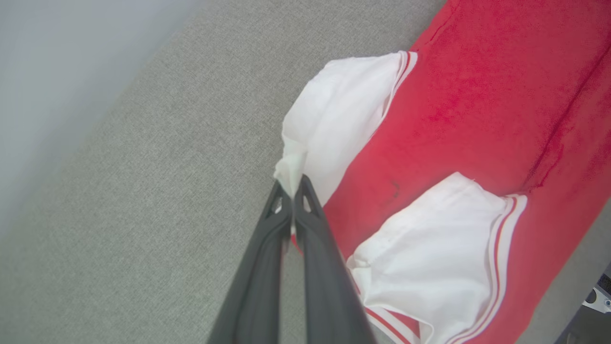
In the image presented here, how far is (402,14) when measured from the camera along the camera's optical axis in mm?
238

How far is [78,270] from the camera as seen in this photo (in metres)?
0.226

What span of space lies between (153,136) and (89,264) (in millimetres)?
147

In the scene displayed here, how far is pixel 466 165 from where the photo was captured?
21.1 centimetres

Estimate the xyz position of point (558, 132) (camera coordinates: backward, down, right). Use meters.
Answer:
(-0.208, -0.031, 0.240)

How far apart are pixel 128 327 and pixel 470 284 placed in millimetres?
311

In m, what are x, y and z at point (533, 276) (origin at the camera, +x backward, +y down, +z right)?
(-0.189, 0.096, 0.197)

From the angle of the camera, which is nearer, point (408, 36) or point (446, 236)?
point (446, 236)

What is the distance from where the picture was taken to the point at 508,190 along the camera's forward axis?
0.206 meters

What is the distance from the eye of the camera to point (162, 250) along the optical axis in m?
0.219

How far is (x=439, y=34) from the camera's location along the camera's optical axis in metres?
0.230

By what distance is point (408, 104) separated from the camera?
222 millimetres

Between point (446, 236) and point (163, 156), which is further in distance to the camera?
point (163, 156)

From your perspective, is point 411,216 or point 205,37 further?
point 205,37

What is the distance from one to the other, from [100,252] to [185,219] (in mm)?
101

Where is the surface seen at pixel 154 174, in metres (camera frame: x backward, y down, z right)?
(-0.235, 0.010, -0.155)

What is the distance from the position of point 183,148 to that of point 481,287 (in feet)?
0.979

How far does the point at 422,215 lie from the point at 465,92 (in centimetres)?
12.6

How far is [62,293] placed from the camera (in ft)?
0.736

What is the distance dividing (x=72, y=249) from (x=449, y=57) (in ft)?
1.433

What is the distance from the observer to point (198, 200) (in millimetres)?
224
